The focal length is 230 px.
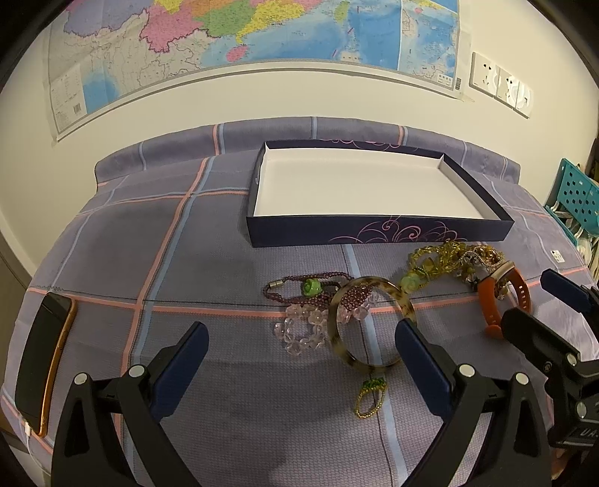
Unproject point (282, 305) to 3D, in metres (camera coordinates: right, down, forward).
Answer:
(-0.013, 0.033, 0.158)

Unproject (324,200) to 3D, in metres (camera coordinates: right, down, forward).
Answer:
(0.027, -0.063, 0.242)

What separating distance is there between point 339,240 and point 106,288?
222 millimetres

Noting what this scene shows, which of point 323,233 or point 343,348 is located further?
point 323,233

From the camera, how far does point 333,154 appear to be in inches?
12.20

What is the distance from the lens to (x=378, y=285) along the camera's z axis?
0.505ft

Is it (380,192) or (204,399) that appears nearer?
(204,399)

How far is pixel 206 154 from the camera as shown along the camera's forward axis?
1.190ft

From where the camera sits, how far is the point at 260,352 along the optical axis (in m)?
0.134

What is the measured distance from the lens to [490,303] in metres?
0.131

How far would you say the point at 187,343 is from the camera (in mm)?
82

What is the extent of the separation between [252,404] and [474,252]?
22.4cm

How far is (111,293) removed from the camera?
15.4 cm

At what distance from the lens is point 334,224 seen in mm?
180

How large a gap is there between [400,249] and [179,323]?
19.4 cm

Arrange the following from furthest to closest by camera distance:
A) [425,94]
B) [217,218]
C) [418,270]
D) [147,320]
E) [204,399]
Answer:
[425,94]
[217,218]
[418,270]
[147,320]
[204,399]

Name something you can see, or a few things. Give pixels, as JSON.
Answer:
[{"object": "teal basket", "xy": [578, 195]}, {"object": "phone", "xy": [45, 360]}, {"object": "small gold chain", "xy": [368, 397]}, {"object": "orange watch band", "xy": [505, 296]}, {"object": "clear bead bracelet", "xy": [299, 330]}, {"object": "tortoiseshell bangle", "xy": [338, 345]}]

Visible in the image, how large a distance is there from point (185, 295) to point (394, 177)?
0.291 m
